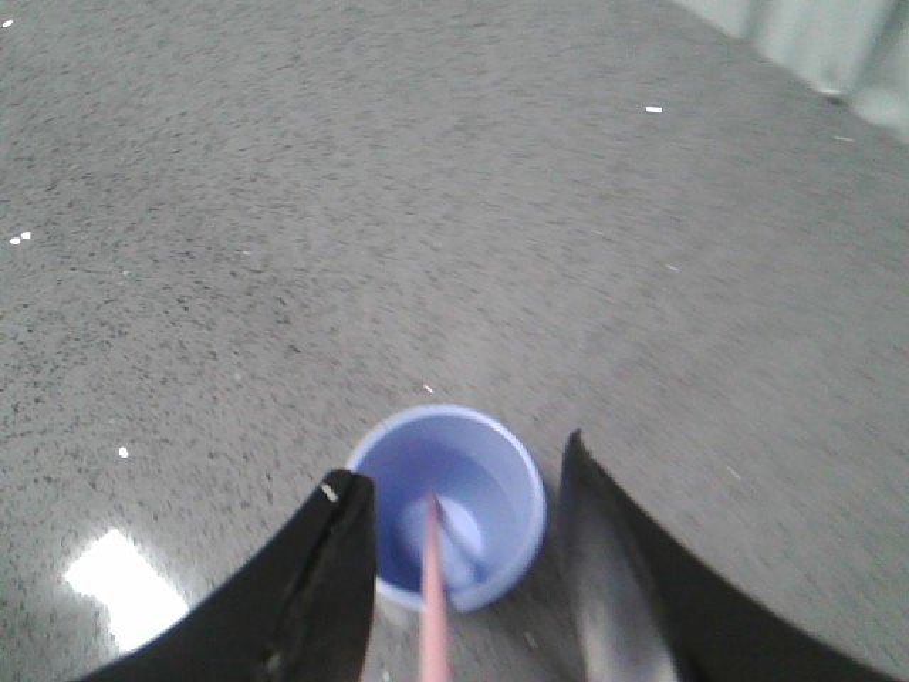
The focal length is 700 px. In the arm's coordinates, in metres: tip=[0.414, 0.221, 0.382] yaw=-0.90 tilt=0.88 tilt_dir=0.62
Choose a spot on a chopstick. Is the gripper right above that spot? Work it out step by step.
Chopstick: pixel (433, 583)
Spot straight below the gripper: (447, 609)
Error right in the image ≈ -0.003 m
Error up in the image ≈ 0.010 m
Image right, in the arm's axes = (cos(yaw), sin(yaw)) = (cos(-0.90), sin(-0.90)) = (0.622, -0.783)
Image up, in the arm's axes = (-sin(yaw), cos(yaw)) = (0.783, 0.622)
Move = error right · image right + error up · image up = -0.003 · (0.622, -0.783) + 0.010 · (0.783, 0.622) = (0.006, 0.009) m
Goal = tip + move = (0.414, 0.221) + (0.006, 0.009) = (0.420, 0.230) m
Length of the move = √(0.006² + 0.009²) = 0.011 m
Lined up (within 0.02 m)? 0.011 < 0.02, so yes
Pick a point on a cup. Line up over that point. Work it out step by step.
Cup: pixel (502, 452)
Spot straight below the gripper: (447, 609)
Error right in the image ≈ 0.025 m
Error up in the image ≈ 0.067 m
Image right, in the arm's axes = (cos(yaw), sin(yaw)) = (cos(-0.90), sin(-0.90)) = (0.622, -0.783)
Image up, in the arm's axes = (-sin(yaw), cos(yaw)) = (0.783, 0.622)
Move = error right · image right + error up · image up = 0.025 · (0.622, -0.783) + 0.067 · (0.783, 0.622) = (0.068, 0.022) m
Goal = tip + move = (0.414, 0.221) + (0.068, 0.022) = (0.482, 0.243) m
Length of the move = √(0.068² + 0.022²) = 0.071 m
Lined up before moving (within 0.02 m)? 0.071 ≥ 0.02, so no
